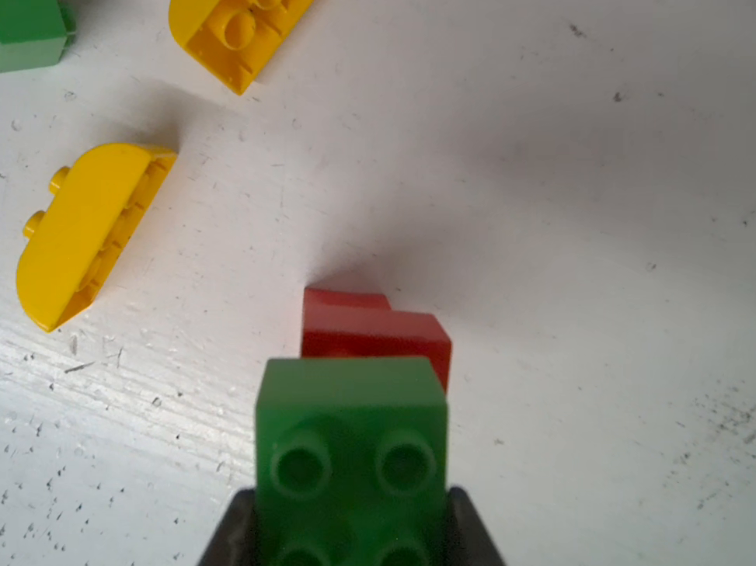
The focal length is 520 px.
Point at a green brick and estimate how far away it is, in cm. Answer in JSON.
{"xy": [351, 419], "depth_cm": 8.3}
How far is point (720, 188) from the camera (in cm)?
21.0
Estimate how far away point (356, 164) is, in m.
0.199
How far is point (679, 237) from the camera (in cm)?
21.1
